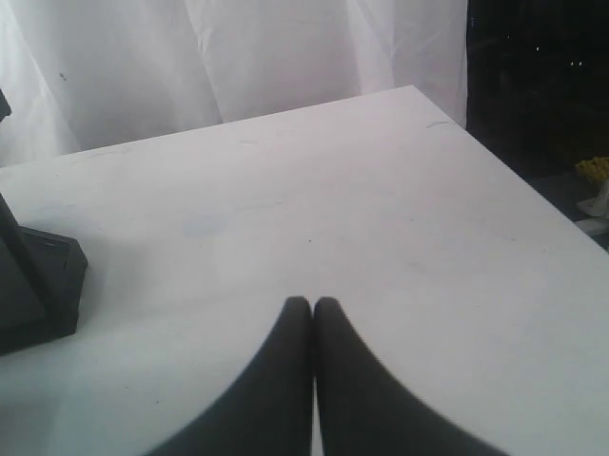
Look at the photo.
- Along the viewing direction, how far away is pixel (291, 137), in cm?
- Around 62.1 centimetres
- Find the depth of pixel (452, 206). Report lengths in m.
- Around 0.437 metres
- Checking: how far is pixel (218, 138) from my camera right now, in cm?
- Around 65.1 centimetres
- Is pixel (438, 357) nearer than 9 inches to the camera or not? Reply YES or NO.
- NO
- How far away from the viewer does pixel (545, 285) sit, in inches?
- Around 13.4 inches
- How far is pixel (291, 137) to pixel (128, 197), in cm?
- Around 21.7 centimetres
